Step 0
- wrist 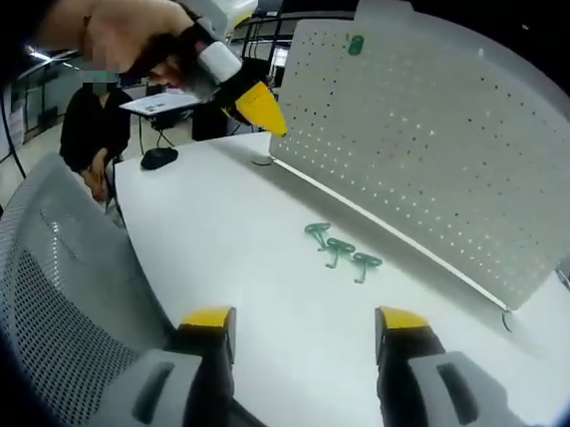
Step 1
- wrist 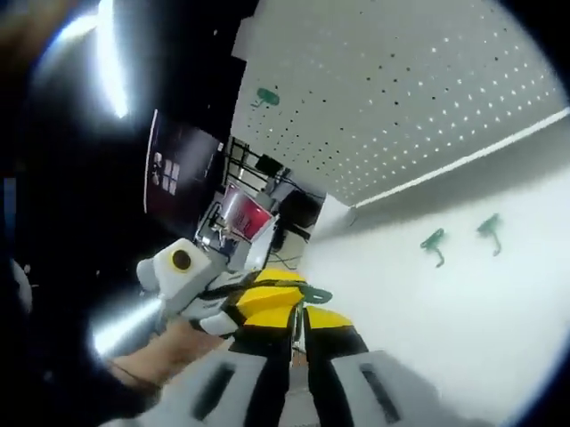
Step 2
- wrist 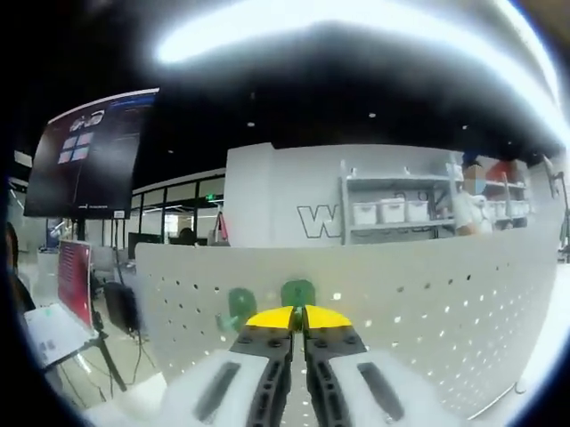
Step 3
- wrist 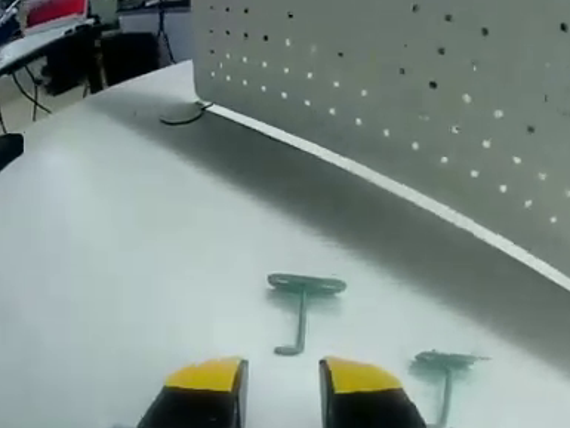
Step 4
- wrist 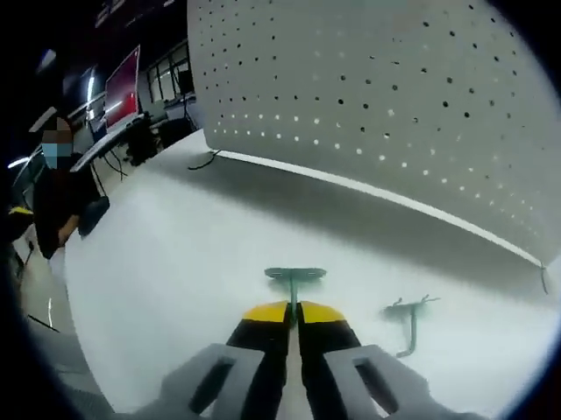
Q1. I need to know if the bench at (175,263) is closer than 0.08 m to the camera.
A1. no

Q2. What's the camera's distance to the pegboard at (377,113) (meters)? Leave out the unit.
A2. 0.146

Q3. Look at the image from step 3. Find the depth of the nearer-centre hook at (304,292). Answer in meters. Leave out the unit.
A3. 0.177

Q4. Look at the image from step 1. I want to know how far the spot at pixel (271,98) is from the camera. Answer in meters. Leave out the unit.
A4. 0.277

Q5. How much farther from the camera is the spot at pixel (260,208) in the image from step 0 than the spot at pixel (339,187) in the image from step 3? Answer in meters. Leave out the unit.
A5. 0.104

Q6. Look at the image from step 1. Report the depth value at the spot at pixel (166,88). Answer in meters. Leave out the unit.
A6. 1.554

